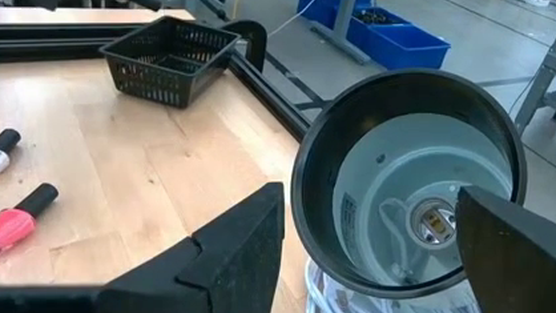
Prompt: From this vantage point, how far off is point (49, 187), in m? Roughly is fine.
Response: 0.36 meters

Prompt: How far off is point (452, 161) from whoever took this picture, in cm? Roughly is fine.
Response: 27 centimeters

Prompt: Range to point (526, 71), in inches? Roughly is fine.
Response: 130 inches

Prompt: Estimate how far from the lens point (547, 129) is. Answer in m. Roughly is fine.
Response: 2.59 meters

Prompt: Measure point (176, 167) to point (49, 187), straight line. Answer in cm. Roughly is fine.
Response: 11 centimeters

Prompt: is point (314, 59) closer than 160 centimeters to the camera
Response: no

